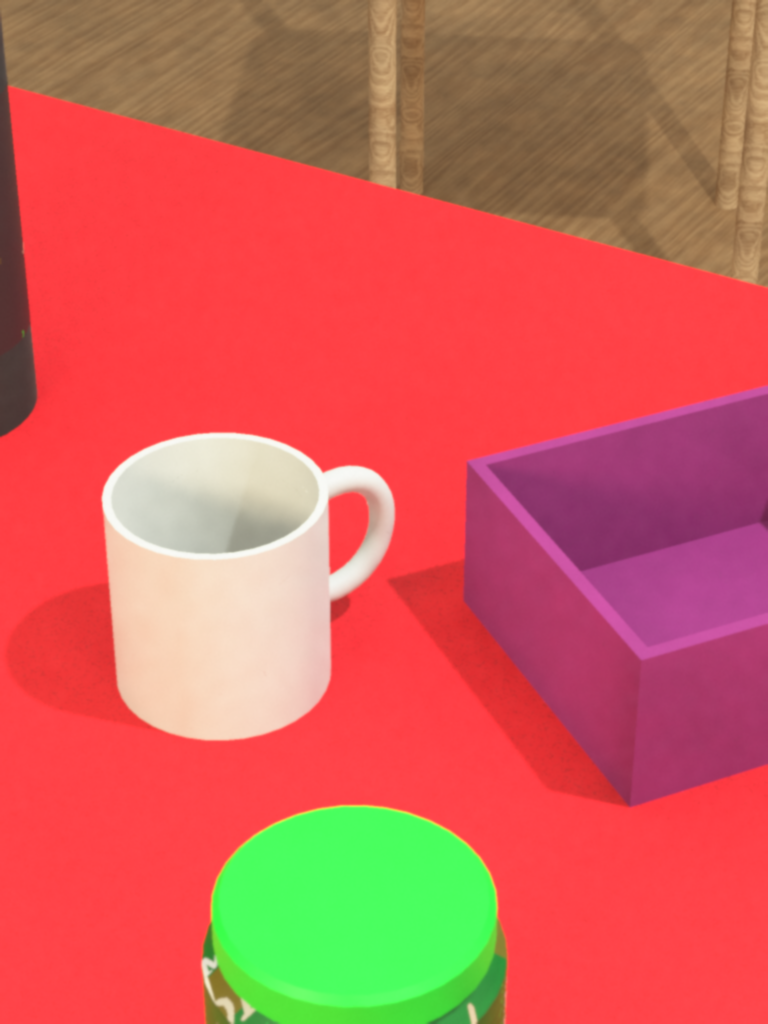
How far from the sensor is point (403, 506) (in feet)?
3.310

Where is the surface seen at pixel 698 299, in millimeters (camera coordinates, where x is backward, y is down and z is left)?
(-1156, -103, -153)

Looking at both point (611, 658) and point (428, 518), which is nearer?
point (611, 658)

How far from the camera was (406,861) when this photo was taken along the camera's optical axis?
63.1 centimetres

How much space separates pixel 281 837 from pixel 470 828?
0.700 feet

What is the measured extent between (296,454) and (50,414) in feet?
0.704

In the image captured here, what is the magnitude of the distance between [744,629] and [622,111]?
2.325 m

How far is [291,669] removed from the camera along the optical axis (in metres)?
0.877

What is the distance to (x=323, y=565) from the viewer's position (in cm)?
87.3

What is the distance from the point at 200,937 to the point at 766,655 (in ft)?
0.725

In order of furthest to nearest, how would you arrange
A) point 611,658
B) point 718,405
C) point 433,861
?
1. point 718,405
2. point 611,658
3. point 433,861

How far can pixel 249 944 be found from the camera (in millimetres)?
605

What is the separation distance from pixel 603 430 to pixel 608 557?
0.200 feet

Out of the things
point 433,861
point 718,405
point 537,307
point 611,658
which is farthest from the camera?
point 537,307

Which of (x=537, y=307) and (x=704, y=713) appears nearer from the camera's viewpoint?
(x=704, y=713)

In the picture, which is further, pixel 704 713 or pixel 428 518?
pixel 428 518

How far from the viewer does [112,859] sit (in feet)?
2.720

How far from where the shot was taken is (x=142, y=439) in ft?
3.453

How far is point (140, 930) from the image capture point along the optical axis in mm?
800

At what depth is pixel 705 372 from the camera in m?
1.100

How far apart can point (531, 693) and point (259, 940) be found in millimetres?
314

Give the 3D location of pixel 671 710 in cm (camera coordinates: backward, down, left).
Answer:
(-83.3, 7.0, -10.1)

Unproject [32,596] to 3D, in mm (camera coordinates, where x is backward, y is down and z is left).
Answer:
(-956, 34, 141)
